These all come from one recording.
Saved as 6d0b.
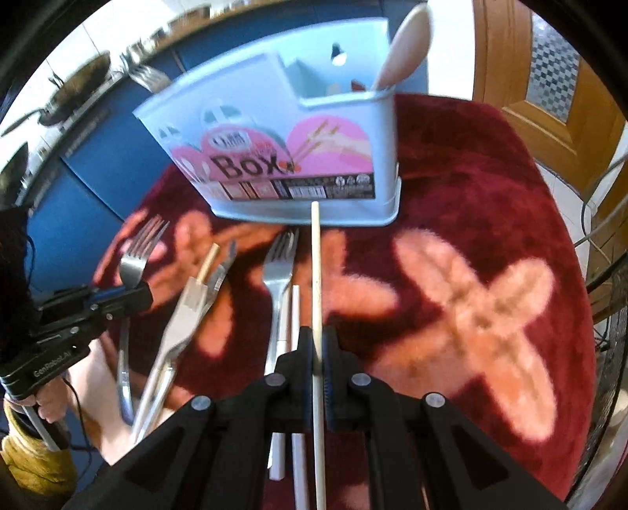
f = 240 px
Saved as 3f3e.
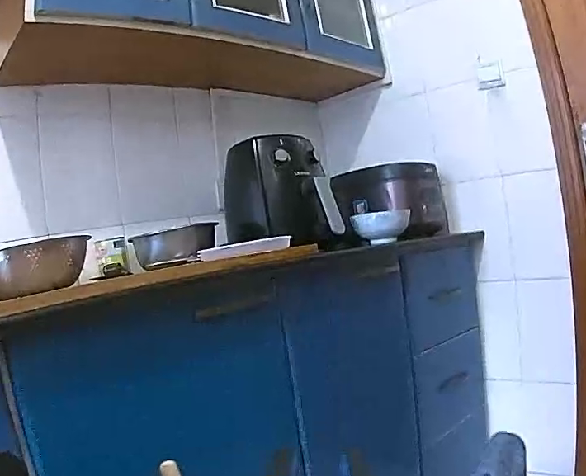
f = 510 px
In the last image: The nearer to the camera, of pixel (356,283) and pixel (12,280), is pixel (12,280).
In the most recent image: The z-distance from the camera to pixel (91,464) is 58.5 cm.
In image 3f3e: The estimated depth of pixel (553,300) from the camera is 126.9 cm.
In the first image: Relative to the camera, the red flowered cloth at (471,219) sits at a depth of 16.2 cm.
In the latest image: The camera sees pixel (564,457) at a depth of 123.9 cm.
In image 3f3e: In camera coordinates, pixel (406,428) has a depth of 109.0 cm.
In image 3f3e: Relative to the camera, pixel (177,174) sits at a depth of 135.2 cm.
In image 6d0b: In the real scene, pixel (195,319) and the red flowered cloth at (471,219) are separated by 23.0 cm, point to point.
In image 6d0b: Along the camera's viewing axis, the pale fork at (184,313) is 16.7 cm out.
